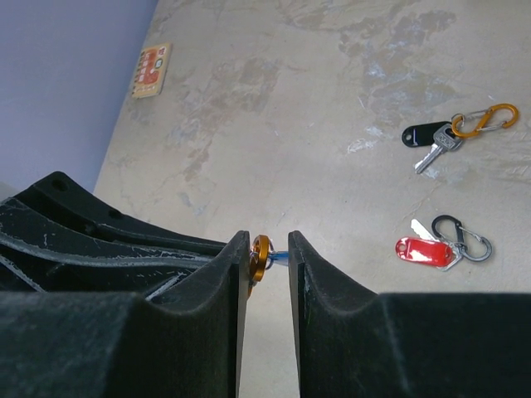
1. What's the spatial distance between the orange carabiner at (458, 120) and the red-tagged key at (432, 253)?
0.125 metres
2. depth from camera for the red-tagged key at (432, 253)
0.290 metres
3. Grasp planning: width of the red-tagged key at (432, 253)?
0.020 metres
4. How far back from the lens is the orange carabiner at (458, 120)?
0.298 metres
